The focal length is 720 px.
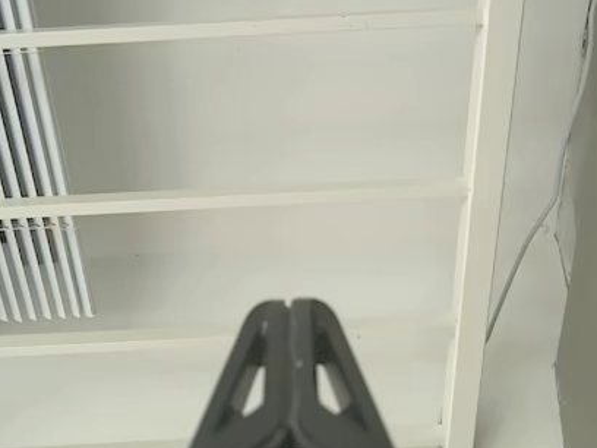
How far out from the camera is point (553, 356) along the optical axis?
110.7 centimetres

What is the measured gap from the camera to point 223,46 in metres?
1.012

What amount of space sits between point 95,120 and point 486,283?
59.5cm

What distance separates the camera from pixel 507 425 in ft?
3.523

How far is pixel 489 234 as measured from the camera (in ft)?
2.870

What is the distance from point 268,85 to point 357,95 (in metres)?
0.131

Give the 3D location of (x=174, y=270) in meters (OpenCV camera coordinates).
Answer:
(-0.195, 0.073, 1.134)

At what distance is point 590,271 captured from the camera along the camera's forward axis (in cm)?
96.6

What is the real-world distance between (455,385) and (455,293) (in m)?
0.138

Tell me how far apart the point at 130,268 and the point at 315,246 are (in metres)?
0.296

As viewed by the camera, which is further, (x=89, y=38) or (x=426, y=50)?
(x=426, y=50)

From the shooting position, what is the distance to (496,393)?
3.567 ft

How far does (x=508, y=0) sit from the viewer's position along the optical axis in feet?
2.489

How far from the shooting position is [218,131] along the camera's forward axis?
41.89 inches

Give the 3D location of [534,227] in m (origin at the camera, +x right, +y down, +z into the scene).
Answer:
(0.358, 0.006, 1.097)

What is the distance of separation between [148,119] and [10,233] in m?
0.260

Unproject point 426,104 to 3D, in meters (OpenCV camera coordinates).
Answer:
(0.188, -0.174, 1.063)

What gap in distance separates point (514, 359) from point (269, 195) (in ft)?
1.667

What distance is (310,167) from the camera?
109.4cm
